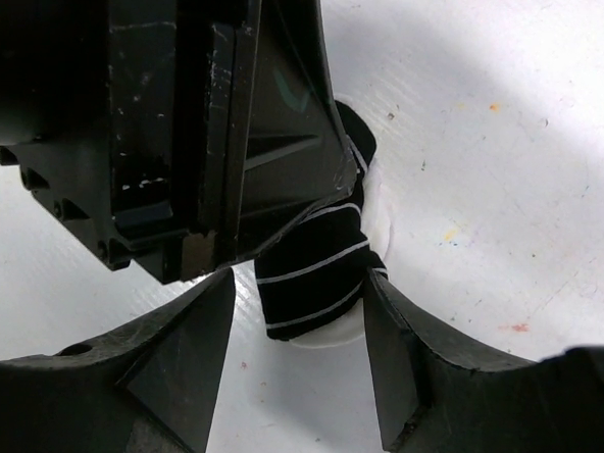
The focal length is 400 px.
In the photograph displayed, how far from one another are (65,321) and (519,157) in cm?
21.5

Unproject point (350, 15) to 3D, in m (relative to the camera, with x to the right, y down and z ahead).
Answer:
(0.022, -0.094, 0.178)

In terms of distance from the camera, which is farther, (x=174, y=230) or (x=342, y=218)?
(x=342, y=218)

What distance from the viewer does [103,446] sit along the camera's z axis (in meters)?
0.064

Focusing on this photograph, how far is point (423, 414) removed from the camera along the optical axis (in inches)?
2.71

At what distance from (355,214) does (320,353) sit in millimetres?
63

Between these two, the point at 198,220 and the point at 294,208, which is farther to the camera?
the point at 294,208

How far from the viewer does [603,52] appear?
0.537 feet

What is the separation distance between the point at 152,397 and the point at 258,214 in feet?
0.170

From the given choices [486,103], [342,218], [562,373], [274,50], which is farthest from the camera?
[486,103]

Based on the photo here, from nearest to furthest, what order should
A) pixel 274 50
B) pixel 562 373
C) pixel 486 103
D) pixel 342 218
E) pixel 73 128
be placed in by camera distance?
pixel 562 373
pixel 73 128
pixel 274 50
pixel 342 218
pixel 486 103

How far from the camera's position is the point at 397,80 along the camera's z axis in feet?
0.570

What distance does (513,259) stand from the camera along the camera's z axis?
6.44 inches

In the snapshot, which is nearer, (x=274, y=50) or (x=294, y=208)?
(x=274, y=50)

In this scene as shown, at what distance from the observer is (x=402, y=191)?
0.171 meters

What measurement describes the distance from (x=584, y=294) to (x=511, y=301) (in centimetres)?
2.9

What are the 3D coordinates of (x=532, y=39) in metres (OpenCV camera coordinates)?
(0.098, -0.080, 0.168)

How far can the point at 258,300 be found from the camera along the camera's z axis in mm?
176

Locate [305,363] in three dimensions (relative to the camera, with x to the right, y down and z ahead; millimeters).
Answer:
(2, 59, 172)

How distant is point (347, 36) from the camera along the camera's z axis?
17.8 cm

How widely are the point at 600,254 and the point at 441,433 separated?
14.2 cm

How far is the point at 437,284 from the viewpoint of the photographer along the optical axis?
0.167 meters

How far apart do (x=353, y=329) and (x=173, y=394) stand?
0.082m
